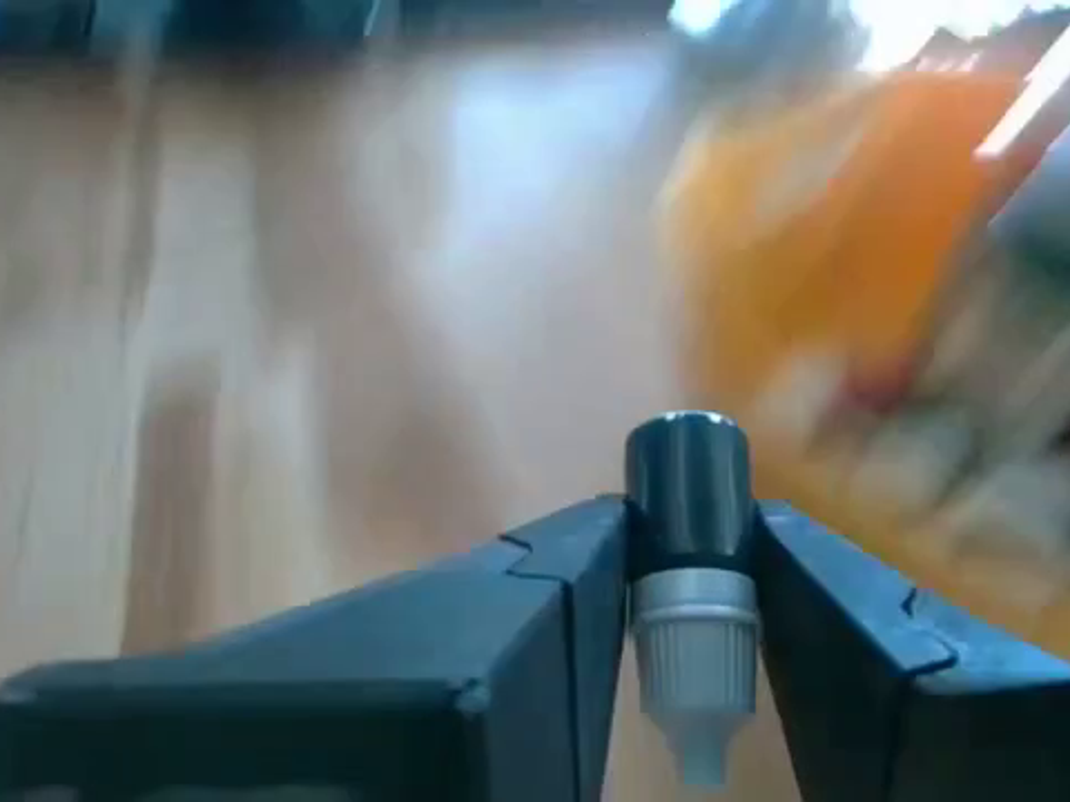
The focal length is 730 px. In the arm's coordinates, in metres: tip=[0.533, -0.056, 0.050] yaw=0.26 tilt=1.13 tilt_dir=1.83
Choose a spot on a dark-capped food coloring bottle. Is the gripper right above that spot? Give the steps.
Dark-capped food coloring bottle: pixel (689, 584)
Spot straight below the gripper: (694, 527)
Error right in the image: about -0.003 m
Error up in the image: about -0.018 m
Image right, in the arm's axes = (cos(yaw), sin(yaw)) = (cos(0.26), sin(0.26)) = (0.966, 0.257)
Image up, in the arm's axes = (-sin(yaw), cos(yaw)) = (-0.257, 0.966)
Move = error right * image right + error up * image up = -0.003 * (0.966, 0.257) + (-0.018) * (-0.257, 0.966) = (0.002, -0.018) m
New position = tip + move = (0.533, -0.056) + (0.002, -0.018) = (0.535, -0.074) m
Length of the move = sqrt(0.002^2 + (-0.018)^2) = 0.018 m
Lined up (within 0.02 m)? 0.018 < 0.02, so yes
